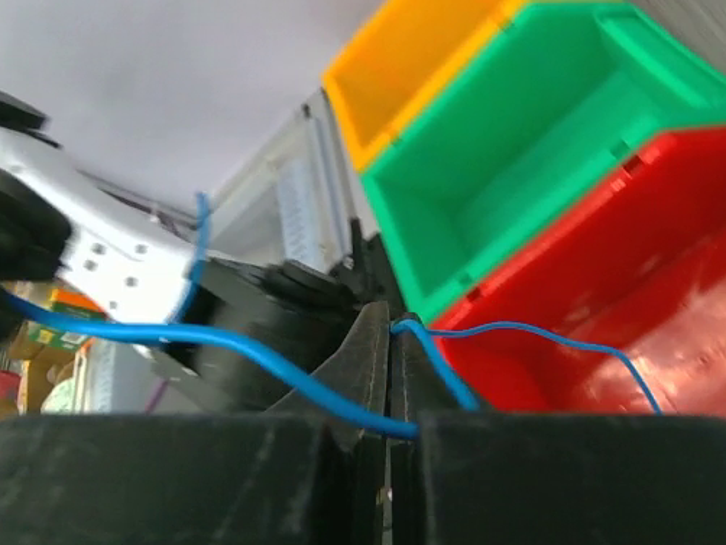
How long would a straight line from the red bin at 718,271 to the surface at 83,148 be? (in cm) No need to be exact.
Straight line: 58 cm.
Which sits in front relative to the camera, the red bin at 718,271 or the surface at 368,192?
The red bin at 718,271 is nearer the lens.
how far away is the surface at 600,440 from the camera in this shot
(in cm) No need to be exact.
It's 3 cm away.
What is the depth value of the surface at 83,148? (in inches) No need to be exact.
Close to 23 in.
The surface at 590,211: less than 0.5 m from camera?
Yes.
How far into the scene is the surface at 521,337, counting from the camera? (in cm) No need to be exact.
Close to 29 cm.
